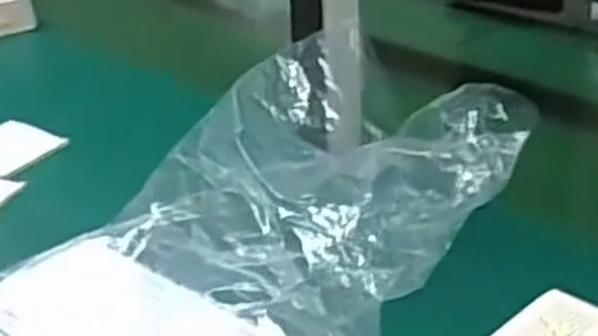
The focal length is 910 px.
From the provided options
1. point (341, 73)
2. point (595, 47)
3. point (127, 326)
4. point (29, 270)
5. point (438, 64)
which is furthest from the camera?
point (438, 64)

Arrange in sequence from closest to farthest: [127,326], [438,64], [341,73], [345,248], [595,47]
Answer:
[345,248] → [127,326] → [341,73] → [595,47] → [438,64]

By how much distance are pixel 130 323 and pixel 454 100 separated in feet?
0.840

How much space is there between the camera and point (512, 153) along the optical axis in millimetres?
586

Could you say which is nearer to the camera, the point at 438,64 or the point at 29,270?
the point at 29,270

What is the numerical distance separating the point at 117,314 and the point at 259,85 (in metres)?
0.191

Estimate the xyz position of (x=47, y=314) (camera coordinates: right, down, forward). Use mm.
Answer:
(-164, 96, 599)

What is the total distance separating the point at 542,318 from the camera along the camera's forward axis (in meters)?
0.430

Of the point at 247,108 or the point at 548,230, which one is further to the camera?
the point at 548,230

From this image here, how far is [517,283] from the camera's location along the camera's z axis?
1.126 m

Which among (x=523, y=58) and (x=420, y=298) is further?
(x=420, y=298)

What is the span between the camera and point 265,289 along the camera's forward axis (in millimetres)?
526

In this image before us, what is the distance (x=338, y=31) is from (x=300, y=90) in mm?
67

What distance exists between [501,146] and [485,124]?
19 millimetres

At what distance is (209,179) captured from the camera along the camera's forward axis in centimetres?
62.7

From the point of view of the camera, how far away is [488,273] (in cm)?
115.3

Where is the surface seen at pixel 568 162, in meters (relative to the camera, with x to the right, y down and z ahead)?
(0.319, -0.006, 1.058)

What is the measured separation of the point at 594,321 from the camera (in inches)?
16.63

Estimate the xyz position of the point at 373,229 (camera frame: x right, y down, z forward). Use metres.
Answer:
(0.044, 0.037, 0.539)

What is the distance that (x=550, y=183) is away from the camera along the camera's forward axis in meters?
1.089

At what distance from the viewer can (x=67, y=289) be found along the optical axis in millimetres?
615

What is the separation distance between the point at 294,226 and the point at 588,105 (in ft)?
1.928

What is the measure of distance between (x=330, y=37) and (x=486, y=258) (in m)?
0.549
